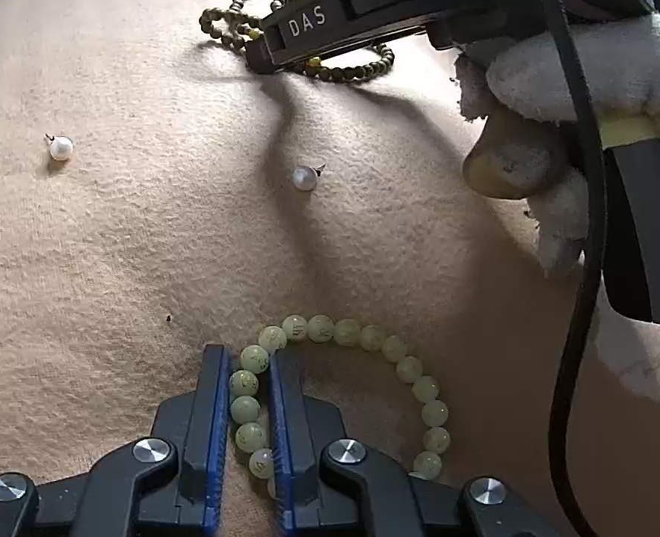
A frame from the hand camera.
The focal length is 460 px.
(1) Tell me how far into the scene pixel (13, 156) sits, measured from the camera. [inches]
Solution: About 5.3 inches
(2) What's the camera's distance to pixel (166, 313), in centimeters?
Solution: About 12.1 centimeters
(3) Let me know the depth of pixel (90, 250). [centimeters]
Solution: About 12.4 centimeters
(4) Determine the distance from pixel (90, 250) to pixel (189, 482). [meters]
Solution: About 0.082 meters
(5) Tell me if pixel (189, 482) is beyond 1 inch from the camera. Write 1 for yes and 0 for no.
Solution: 1
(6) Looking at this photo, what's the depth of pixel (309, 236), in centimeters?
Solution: About 15.1 centimeters
